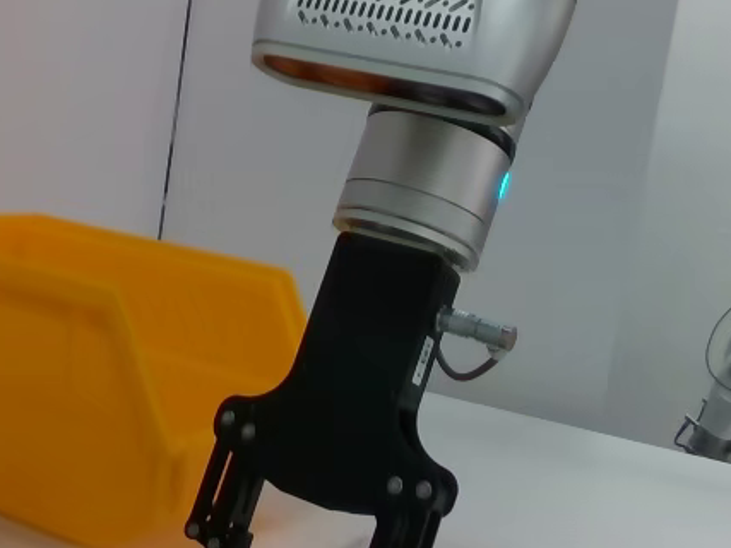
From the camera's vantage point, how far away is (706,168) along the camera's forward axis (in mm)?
2614

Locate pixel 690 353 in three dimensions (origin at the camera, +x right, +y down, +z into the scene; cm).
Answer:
(80.4, 19.7, 264.0)

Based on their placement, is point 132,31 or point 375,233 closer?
point 375,233

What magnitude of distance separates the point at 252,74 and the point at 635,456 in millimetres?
437

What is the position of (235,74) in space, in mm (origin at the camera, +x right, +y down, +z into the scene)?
(-112, -172, 892)

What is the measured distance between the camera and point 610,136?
32.05 inches

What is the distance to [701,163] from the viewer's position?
261.6cm

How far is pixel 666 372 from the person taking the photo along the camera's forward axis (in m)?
2.660

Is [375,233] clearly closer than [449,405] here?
Yes

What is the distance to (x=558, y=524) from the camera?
57.8 centimetres

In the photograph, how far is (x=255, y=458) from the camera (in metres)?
0.353

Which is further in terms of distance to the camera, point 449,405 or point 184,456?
point 449,405

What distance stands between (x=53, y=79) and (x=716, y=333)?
1575mm

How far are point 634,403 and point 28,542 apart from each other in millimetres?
2395

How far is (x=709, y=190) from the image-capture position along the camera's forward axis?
8.580ft

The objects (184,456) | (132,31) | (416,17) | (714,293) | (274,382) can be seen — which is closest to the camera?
(416,17)

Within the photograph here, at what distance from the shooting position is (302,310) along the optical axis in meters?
0.539

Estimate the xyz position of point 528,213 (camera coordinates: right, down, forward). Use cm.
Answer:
(12.9, -4.8, 83.3)

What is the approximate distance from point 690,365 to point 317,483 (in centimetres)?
244.6

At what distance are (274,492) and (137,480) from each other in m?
0.145

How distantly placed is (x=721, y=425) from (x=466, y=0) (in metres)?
1.739

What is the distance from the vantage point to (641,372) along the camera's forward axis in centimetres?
268.6

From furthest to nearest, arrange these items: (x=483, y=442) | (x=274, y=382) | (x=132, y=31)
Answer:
(x=132, y=31) → (x=483, y=442) → (x=274, y=382)
